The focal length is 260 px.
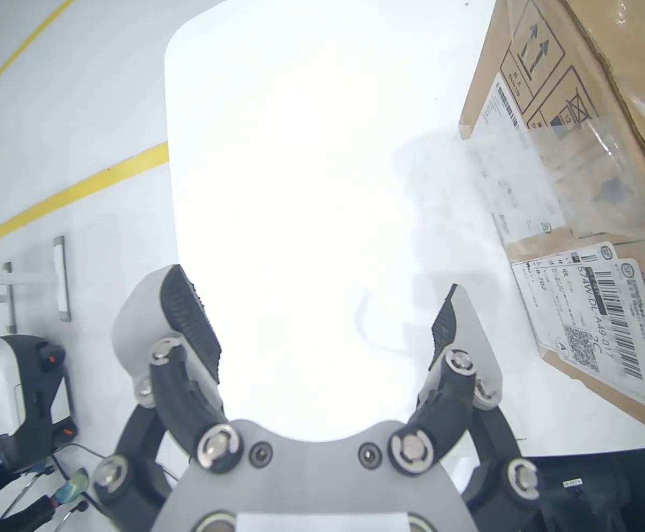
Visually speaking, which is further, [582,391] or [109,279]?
[109,279]

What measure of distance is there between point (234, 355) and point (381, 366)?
0.182 m

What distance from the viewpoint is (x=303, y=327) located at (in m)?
0.294

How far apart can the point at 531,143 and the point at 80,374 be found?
1.949 meters

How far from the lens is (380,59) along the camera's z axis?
282mm

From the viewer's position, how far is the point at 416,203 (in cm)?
26.6

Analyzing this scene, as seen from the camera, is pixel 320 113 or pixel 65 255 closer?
pixel 320 113

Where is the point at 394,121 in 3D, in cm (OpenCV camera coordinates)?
(7.7, -15.4, 27.6)

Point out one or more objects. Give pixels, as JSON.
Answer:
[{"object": "box", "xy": [530, 161]}]

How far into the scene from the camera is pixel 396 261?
268 millimetres

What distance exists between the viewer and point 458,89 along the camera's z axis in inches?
10.17

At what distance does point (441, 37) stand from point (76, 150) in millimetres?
1975

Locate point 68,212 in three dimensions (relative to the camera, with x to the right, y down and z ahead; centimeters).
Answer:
(-147.4, -31.2, 137.9)

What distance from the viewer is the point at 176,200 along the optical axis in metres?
0.358

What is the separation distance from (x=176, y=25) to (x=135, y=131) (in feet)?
1.846

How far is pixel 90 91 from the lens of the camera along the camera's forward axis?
1.379 meters

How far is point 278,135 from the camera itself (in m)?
0.315

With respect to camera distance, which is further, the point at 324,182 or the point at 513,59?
the point at 324,182
